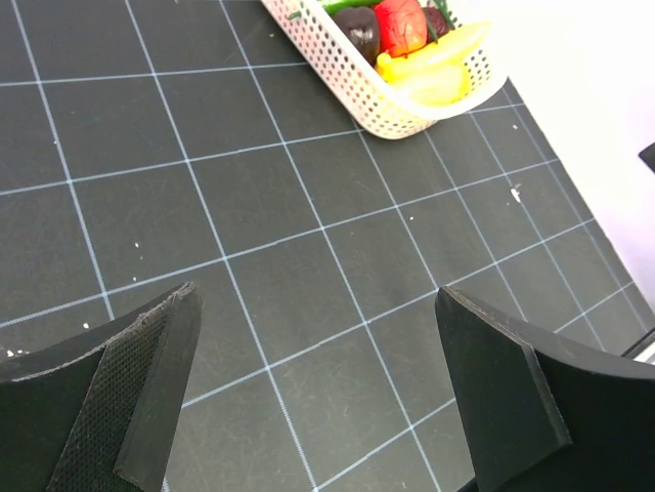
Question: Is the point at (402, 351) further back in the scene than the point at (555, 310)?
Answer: No.

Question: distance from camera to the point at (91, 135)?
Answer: 371 millimetres.

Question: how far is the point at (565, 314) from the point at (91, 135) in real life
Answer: 580 millimetres.

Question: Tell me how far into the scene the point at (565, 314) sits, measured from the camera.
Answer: 517 millimetres.

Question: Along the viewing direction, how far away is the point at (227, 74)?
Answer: 456 millimetres.

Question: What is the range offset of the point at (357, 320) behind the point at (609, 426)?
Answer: 343 millimetres.

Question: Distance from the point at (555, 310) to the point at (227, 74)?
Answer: 496 millimetres.

